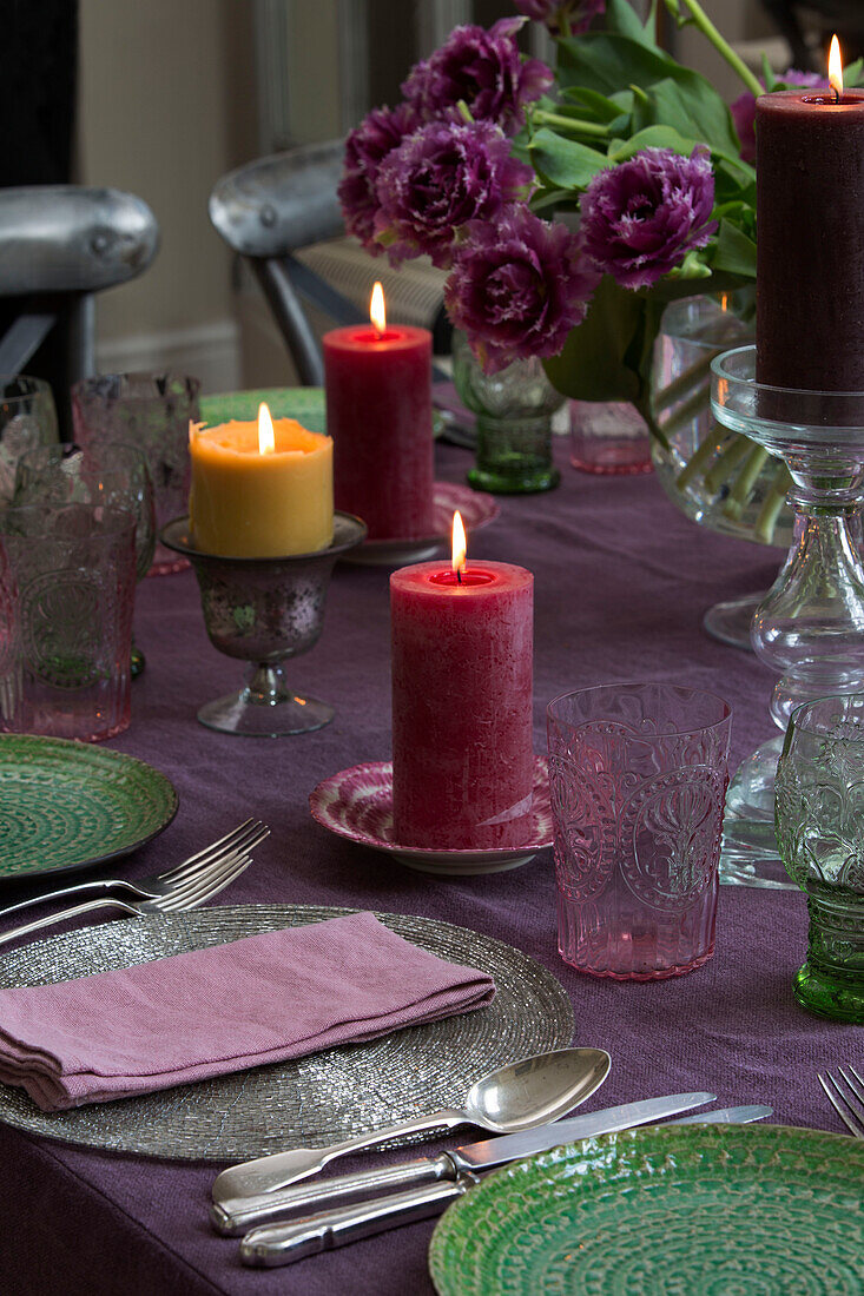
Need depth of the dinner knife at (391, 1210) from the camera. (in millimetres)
928 mm
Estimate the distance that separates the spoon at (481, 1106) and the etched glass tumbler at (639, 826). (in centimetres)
15.3 cm
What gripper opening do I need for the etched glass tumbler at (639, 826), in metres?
0.071 m
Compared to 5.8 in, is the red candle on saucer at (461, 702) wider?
No
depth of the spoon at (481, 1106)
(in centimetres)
98.7 cm
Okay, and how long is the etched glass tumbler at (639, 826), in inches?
5.0 in
